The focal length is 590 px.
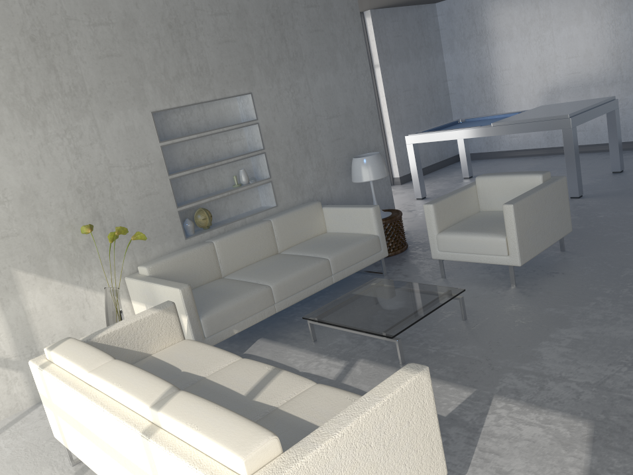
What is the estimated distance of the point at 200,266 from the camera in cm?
436

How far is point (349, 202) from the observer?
5708 mm

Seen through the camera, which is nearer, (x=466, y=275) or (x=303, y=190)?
(x=466, y=275)

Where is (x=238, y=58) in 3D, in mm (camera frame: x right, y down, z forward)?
(-638, -1463, 4788)

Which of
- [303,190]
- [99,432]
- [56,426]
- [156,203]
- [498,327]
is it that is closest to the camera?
[99,432]

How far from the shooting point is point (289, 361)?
367 centimetres

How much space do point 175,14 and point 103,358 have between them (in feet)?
9.40

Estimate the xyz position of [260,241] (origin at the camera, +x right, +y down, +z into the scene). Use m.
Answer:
(-0.45, 0.03, 4.72)

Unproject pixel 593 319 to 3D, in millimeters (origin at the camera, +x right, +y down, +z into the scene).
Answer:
(1594, 471, 3371)

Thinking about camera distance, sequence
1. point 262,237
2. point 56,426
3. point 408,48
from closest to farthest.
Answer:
point 56,426 → point 262,237 → point 408,48

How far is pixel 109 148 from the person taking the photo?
412cm

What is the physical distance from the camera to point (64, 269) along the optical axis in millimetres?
3948

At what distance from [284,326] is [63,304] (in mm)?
1505

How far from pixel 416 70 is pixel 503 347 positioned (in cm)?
640

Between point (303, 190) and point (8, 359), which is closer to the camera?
point (8, 359)

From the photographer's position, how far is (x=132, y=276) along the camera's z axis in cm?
417

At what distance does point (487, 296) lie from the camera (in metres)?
4.00

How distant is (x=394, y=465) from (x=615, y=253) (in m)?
3.12

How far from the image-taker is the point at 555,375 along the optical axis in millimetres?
2896

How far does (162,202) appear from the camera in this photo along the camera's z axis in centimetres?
439

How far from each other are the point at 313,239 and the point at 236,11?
1965 millimetres

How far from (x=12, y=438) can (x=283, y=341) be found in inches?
67.3

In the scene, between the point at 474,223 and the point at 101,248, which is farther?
the point at 474,223
